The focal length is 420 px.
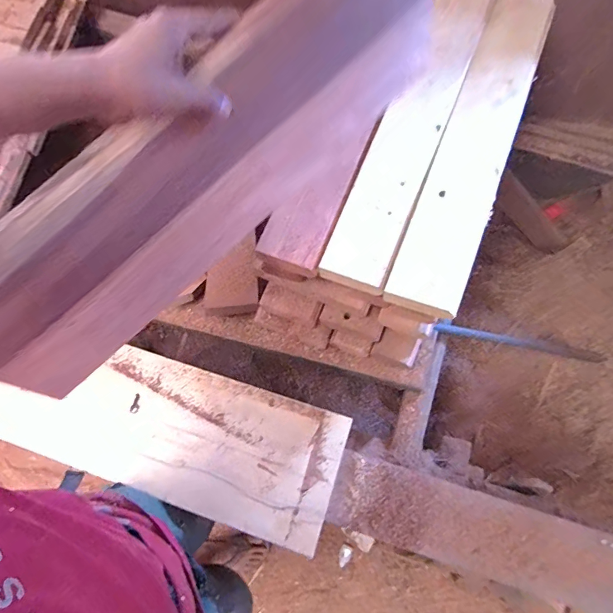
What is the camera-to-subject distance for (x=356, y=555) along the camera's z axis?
133.9 centimetres

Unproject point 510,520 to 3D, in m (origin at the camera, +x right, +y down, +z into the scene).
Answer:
(0.347, 0.367, 0.705)

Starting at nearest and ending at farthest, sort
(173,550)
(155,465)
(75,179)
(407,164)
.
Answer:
(75,179) → (173,550) → (155,465) → (407,164)

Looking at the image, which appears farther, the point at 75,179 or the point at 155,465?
the point at 155,465

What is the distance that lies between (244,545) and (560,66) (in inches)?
67.00

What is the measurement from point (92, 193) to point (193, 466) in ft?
1.497

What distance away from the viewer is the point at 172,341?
113.1 cm

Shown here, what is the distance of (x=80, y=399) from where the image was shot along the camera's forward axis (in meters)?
0.699

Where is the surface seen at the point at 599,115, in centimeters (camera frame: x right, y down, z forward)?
(83.3, -53.8, 128.4)

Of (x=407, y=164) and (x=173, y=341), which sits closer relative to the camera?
(x=407, y=164)

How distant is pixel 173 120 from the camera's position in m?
0.399

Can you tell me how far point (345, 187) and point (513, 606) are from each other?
4.442 feet

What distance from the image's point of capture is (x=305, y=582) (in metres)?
1.326

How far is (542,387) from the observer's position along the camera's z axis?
1.074m

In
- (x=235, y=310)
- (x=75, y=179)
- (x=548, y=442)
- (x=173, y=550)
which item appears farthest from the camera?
(x=548, y=442)

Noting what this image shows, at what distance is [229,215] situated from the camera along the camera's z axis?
53.5 cm

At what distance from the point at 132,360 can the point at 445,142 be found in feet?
2.225

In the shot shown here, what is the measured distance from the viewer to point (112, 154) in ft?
1.253

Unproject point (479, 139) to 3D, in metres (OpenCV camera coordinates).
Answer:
(0.301, -0.290, 0.772)

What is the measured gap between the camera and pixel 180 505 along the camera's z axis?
629mm

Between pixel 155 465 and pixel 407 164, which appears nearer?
pixel 155 465

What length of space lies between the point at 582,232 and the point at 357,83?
1.263m

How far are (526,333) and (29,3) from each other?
60.13 inches
